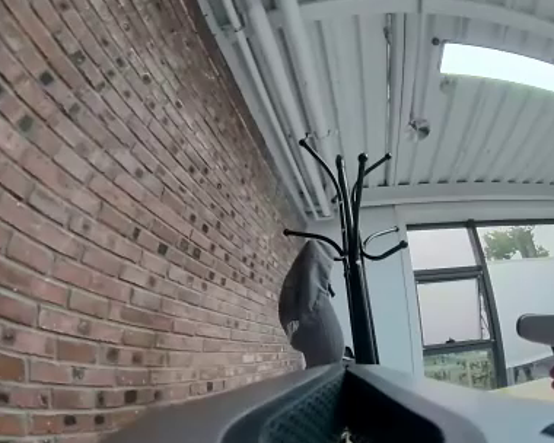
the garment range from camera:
0.35 metres
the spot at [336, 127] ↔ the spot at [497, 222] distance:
2.46 metres
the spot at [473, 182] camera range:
2.02 metres
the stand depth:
0.49 metres
